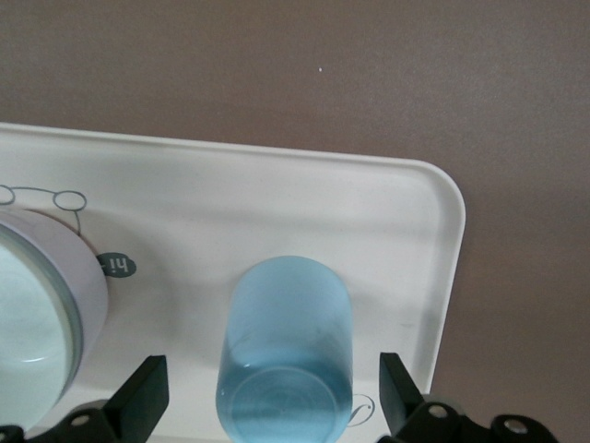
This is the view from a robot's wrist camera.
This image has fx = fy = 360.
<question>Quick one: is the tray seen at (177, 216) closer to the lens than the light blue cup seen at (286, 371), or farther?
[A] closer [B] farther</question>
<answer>B</answer>
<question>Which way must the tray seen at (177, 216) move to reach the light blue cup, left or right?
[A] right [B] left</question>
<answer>A</answer>
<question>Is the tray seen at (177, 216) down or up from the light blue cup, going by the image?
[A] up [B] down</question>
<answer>A</answer>
